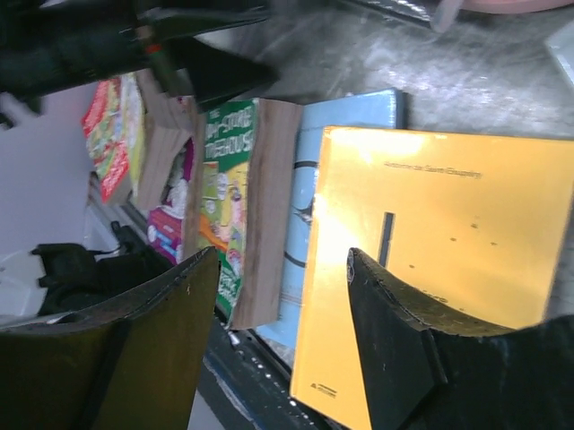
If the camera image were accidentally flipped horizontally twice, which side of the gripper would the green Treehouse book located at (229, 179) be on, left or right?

left

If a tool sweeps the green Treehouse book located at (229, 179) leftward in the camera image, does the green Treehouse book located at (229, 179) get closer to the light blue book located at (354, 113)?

no

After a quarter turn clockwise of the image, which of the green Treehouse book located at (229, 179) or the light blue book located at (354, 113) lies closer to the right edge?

the light blue book

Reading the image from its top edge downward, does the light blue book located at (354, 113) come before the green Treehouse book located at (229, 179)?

yes

